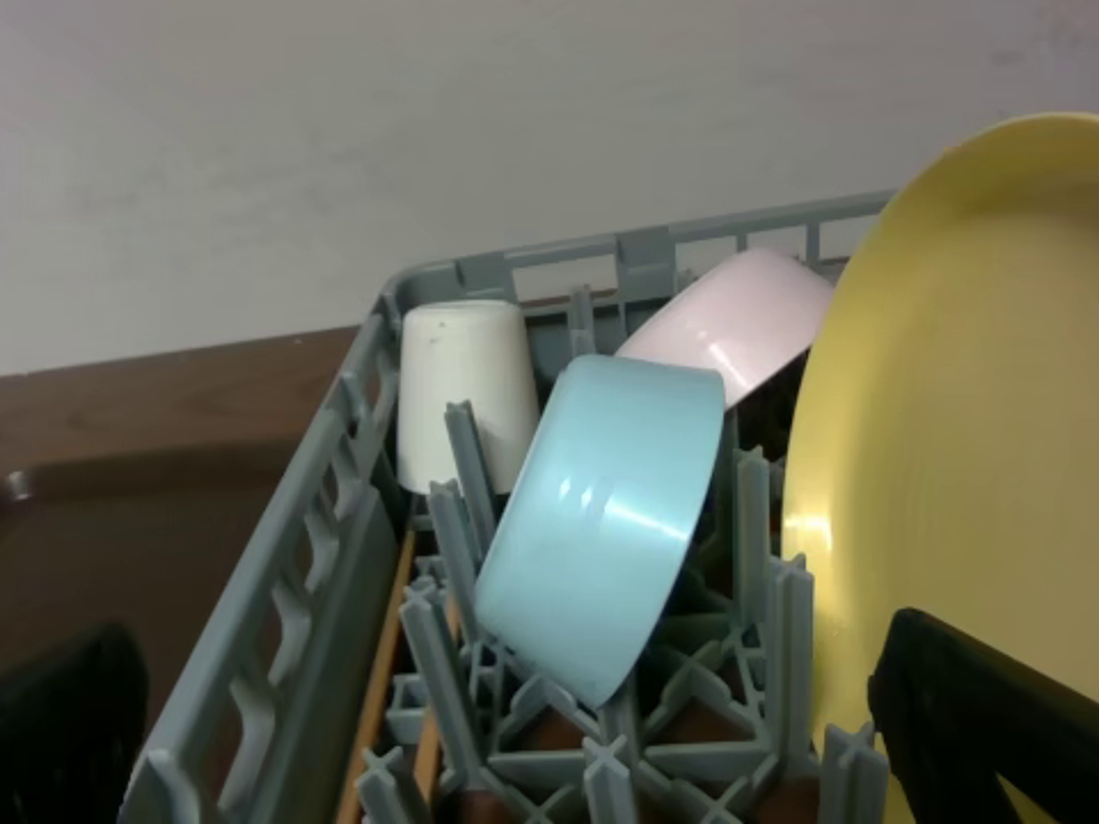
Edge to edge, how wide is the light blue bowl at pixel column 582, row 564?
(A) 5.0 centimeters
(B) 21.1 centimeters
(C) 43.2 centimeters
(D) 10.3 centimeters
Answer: (A) 5.0 centimeters
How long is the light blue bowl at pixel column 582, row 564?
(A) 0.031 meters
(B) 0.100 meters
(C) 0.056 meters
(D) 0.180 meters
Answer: (B) 0.100 meters
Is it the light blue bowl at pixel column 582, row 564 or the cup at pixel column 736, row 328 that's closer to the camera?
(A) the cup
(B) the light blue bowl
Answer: (B) the light blue bowl
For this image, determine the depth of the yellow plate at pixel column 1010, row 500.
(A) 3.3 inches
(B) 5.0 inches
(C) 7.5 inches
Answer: (C) 7.5 inches
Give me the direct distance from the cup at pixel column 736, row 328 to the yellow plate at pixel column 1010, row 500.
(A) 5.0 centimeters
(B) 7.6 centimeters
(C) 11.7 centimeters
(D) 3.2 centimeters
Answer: (C) 11.7 centimeters
